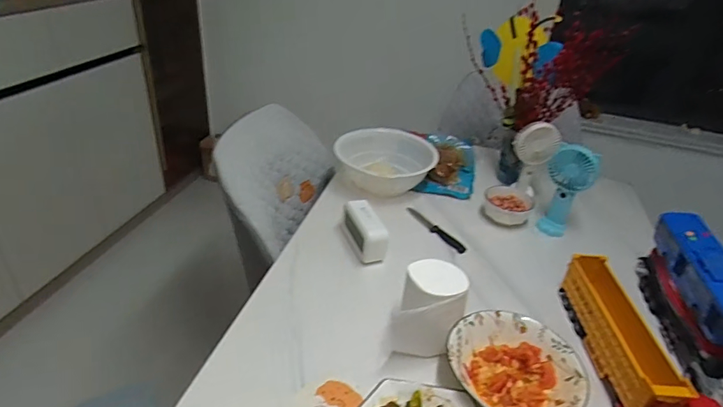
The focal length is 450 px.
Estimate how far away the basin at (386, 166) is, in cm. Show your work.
Edge pixels: (333, 146), (435, 166)
Real span parallel to the image plane ~ 25.8 cm
Apparent span = sqrt((435 - 333)**2 + (166 - 146)**2) = 104 px
Distance = focal length * real span / apparent span = 450 * 25.8 / 104 = 111.6 cm
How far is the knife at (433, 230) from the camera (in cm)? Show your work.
Edge pixels: (407, 208), (465, 252)
Real span parallel to the image plane ~ 16.1 cm
Apparent span = sqrt((465 - 407)**2 + (252 - 208)**2) = 73 px
Distance = focal length * real span / apparent span = 450 * 16.1 / 73 = 99.2 cm
